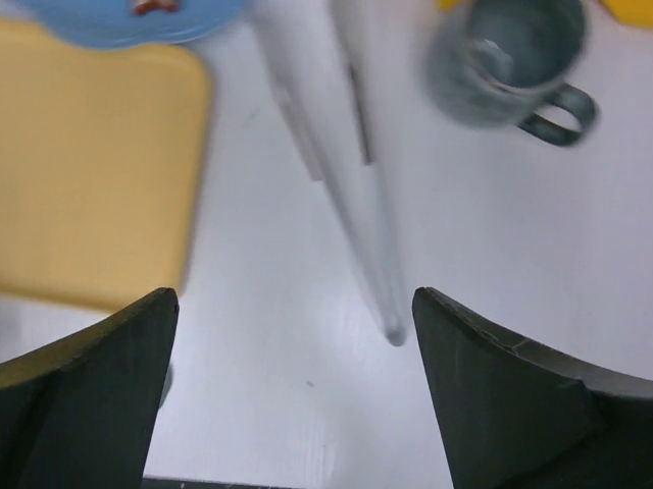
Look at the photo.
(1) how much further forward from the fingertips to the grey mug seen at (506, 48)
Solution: approximately 26.0 cm
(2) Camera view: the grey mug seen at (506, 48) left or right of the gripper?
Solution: right
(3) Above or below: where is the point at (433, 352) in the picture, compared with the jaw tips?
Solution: below
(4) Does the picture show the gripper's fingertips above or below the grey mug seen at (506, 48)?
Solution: below
